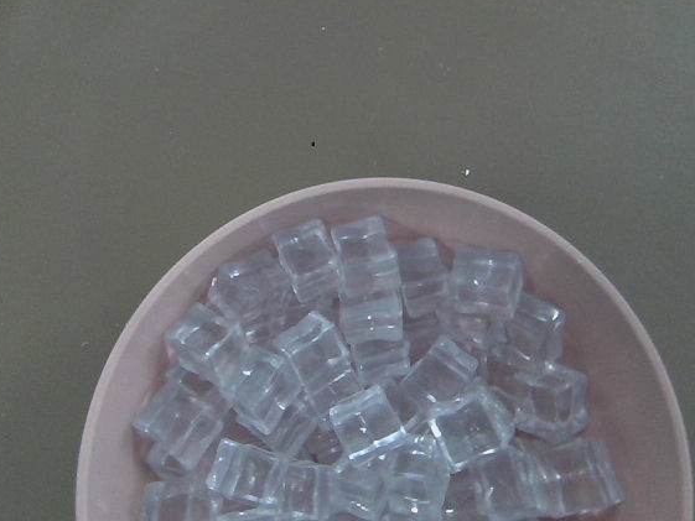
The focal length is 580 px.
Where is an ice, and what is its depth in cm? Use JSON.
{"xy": [307, 255], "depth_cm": 22.8}
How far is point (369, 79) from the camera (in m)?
0.31
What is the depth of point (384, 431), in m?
0.23
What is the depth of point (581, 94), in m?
0.31
